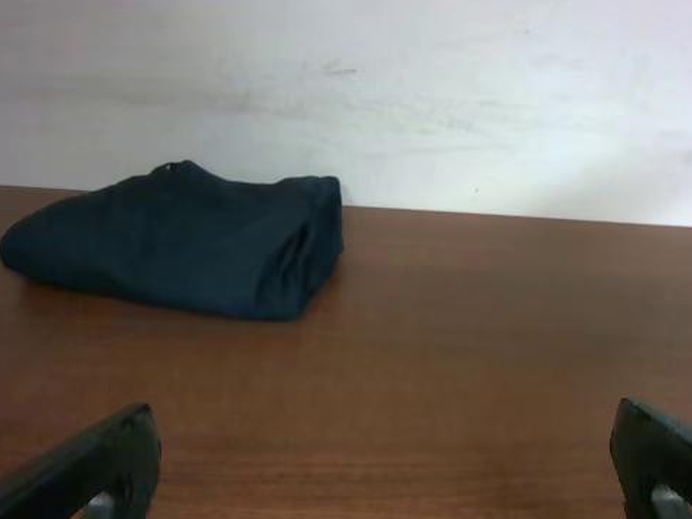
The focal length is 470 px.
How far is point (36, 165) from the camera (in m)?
0.606
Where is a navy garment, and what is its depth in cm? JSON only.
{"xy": [188, 240], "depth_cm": 42.1}
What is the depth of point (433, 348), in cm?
38.2
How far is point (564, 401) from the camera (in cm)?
34.1
